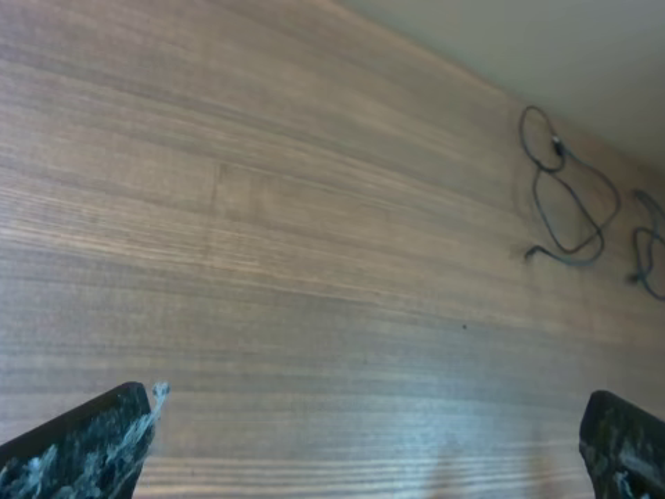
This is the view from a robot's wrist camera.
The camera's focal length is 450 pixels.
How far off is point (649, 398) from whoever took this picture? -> roughly 53.9 centimeters
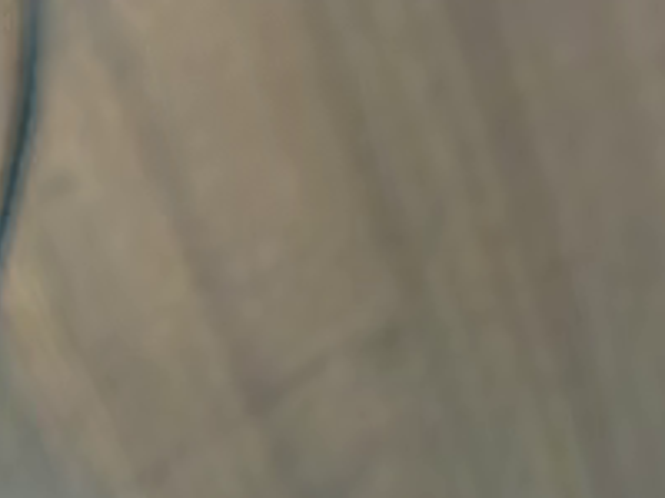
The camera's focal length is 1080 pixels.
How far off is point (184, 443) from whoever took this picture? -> roughly 26.2 centimeters
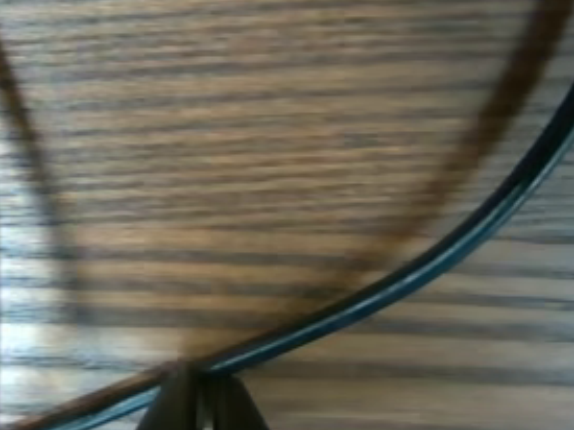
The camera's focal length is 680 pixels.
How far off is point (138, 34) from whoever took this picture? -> roughly 7.9 centimeters
